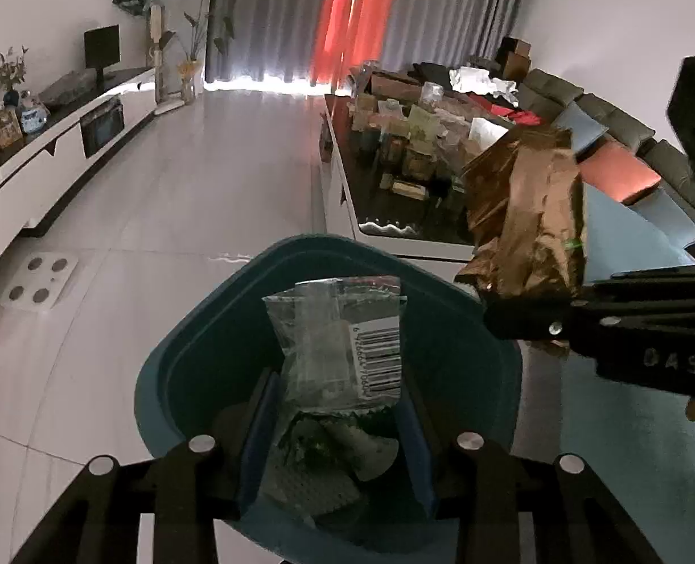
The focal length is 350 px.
Question: How far back from the lens is the surface at [378, 199], in centimeters?
Answer: The depth is 90.0 centimeters.

Question: Okay, the surface at [286, 37] versus the surface at [360, 214]: which one's closer to the camera?
Answer: The surface at [360, 214], by the look of it.

Question: Say which is nearer to the lens: the surface at [112, 220] or the surface at [607, 424].
Answer: It's the surface at [607, 424].

Question: From where this photo was taken, how far away is the surface at [239, 136], in centimeters?
Answer: 208.0 centimeters from the camera.

